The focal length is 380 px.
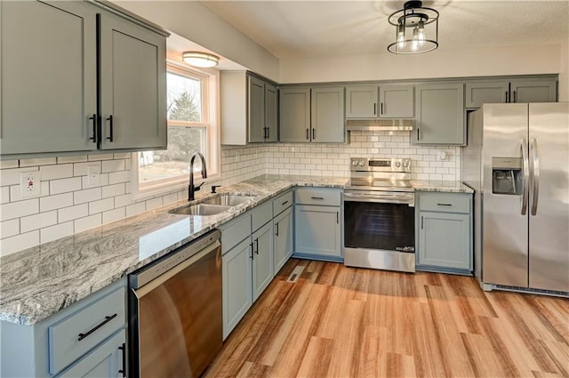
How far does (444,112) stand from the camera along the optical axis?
4113mm

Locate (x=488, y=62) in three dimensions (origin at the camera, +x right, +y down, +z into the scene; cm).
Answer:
(214, -132, 398)

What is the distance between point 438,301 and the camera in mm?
3277

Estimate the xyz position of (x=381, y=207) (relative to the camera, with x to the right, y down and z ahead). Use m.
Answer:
(1.00, 0.19, 3.91)

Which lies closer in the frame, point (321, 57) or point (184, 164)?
point (184, 164)

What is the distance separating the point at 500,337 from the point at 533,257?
3.51ft

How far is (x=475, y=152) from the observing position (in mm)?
3682

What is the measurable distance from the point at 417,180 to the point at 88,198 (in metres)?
3.55

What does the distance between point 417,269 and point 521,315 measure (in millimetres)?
1123

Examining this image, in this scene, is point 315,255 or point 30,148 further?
point 315,255

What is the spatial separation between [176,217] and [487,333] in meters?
2.35

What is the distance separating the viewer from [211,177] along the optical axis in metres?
3.68

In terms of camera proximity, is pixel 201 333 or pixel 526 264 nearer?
pixel 201 333

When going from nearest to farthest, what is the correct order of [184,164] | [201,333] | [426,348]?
[201,333], [426,348], [184,164]

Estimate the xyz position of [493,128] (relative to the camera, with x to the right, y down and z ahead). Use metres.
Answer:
(1.84, -0.53, 3.33)

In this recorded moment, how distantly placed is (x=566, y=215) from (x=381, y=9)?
2.33 m

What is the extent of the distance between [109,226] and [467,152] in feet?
11.6

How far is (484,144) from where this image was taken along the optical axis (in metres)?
3.38

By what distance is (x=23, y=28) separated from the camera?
1.42 meters

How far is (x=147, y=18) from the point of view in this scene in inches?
84.7

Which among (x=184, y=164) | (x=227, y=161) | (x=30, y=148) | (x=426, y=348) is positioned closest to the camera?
(x=30, y=148)

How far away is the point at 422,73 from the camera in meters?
4.16

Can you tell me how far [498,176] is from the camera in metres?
3.44
